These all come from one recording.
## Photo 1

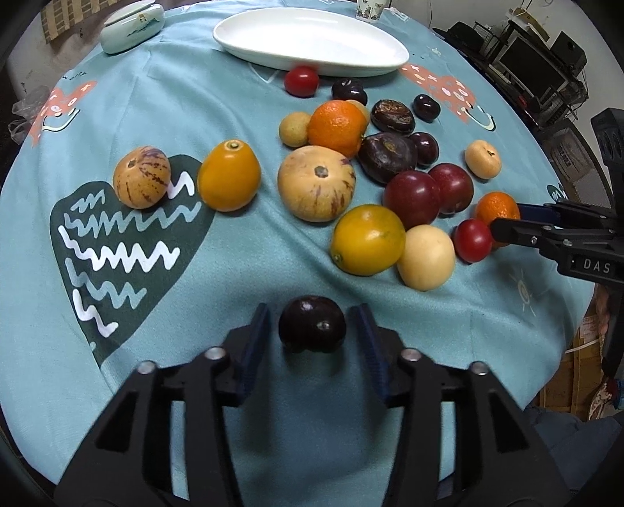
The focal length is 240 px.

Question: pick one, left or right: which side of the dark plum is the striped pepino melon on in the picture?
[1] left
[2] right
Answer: 1

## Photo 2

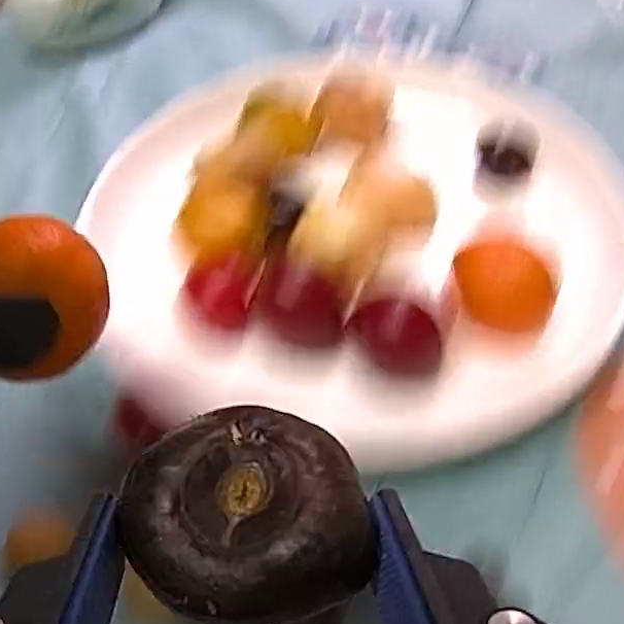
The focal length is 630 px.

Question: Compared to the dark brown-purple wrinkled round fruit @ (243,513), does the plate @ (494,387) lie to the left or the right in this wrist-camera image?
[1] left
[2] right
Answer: 2

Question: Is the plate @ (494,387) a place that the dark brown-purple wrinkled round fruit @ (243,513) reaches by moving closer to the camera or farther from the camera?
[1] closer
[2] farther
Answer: 2

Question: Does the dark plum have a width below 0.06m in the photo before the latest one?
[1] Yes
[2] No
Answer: 1

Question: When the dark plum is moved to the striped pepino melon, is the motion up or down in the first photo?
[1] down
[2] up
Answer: 2

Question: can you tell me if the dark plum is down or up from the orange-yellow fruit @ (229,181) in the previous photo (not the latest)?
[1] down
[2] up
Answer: 1

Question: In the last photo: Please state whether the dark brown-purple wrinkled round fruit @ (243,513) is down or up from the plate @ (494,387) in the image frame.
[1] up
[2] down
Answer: 2

